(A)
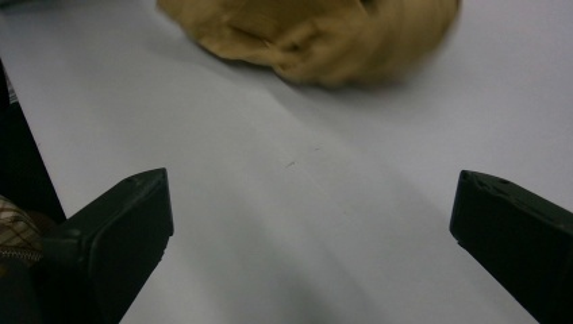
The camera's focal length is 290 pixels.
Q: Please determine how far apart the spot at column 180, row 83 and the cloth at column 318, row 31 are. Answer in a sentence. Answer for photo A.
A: The straight-line distance between the spot at column 180, row 83 and the cloth at column 318, row 31 is 11.2 centimetres.
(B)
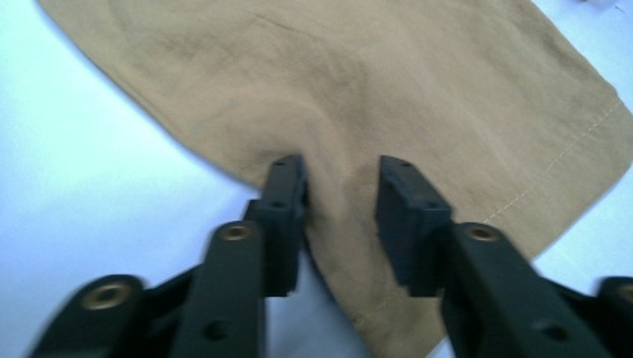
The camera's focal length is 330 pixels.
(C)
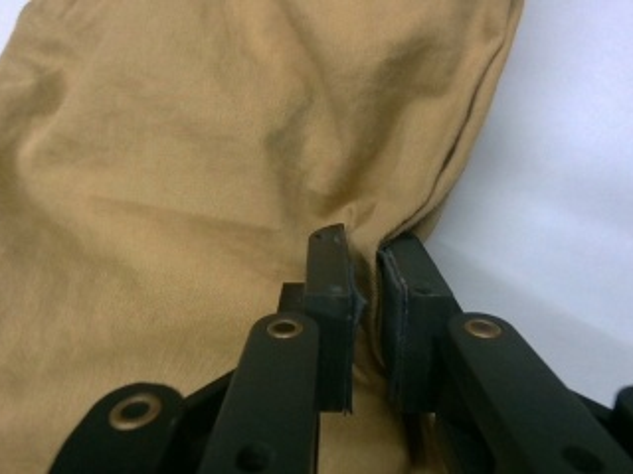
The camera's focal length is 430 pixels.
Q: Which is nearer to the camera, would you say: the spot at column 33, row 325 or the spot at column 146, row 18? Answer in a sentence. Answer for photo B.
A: Depth-wise, of the spot at column 33, row 325 and the spot at column 146, row 18, the nearer is the spot at column 33, row 325.
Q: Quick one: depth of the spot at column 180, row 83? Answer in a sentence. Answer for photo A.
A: The spot at column 180, row 83 appears at a camera distance of 22.9 centimetres.
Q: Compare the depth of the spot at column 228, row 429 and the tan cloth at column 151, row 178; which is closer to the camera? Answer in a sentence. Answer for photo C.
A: Between the spot at column 228, row 429 and the tan cloth at column 151, row 178, the one that comes first in depth is the spot at column 228, row 429.
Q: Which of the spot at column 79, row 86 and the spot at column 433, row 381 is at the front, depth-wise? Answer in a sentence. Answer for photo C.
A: Looking at the spot at column 79, row 86 and the spot at column 433, row 381, the camera sits closer to the spot at column 433, row 381.
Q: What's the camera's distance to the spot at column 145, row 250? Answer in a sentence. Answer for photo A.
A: Seen from the camera, the spot at column 145, row 250 lies at a depth of 7.4 centimetres.
